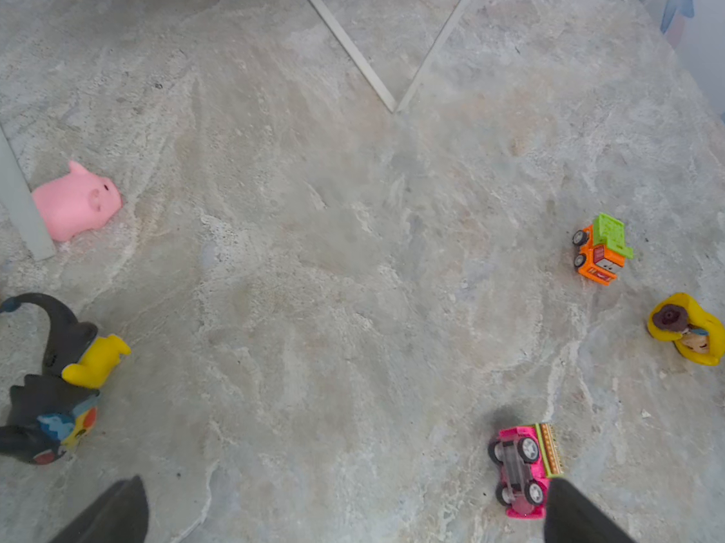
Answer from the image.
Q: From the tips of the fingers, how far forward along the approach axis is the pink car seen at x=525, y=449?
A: about 11.7 centimeters
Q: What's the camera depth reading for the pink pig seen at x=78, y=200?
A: about 24.0 centimeters
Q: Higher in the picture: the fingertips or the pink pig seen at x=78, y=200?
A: the pink pig seen at x=78, y=200
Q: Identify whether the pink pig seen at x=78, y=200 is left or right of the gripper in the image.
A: left
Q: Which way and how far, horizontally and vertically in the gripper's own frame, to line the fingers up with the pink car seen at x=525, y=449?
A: 11.1 centimeters to the right, 12.3 centimeters down
